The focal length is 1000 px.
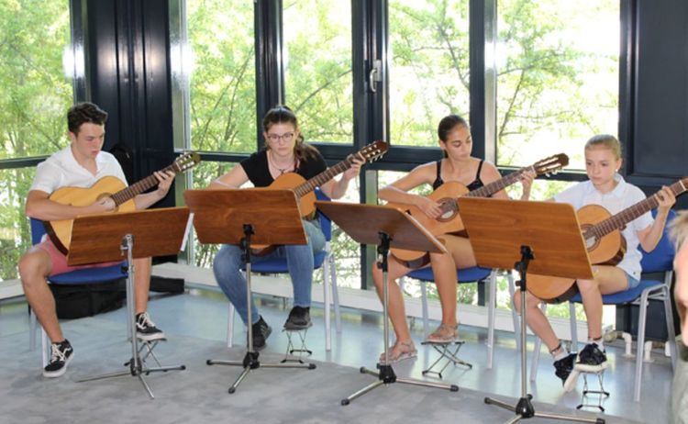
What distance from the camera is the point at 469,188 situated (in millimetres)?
4527

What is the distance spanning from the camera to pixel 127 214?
3.94m

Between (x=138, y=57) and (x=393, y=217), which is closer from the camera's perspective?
(x=393, y=217)

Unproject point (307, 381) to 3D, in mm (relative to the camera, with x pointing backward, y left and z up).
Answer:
(-4293, 156, -729)

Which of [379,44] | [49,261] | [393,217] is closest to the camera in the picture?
[393,217]

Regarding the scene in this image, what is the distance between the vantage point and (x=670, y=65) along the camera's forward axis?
4.38 metres

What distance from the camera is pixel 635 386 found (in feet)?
13.1

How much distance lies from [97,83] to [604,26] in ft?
10.5

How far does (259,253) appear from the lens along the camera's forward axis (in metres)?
4.71

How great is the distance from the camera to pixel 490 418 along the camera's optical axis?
379cm

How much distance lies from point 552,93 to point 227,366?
79.0 inches

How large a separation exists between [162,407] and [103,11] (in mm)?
3105

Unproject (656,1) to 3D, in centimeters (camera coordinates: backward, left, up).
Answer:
(-437, -137, 92)

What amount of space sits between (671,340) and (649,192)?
727 millimetres

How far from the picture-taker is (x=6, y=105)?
5809 mm

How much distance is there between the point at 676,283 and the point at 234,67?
15.2 feet

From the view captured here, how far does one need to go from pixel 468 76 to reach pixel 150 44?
7.65 feet

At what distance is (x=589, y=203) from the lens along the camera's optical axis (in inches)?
163

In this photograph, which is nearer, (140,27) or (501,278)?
(501,278)

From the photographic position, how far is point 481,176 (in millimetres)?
4531

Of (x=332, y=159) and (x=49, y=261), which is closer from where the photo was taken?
(x=49, y=261)

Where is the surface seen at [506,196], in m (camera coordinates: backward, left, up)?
(-4.42, -0.72, 0.07)

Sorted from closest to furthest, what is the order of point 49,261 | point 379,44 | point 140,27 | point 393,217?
point 393,217, point 49,261, point 379,44, point 140,27
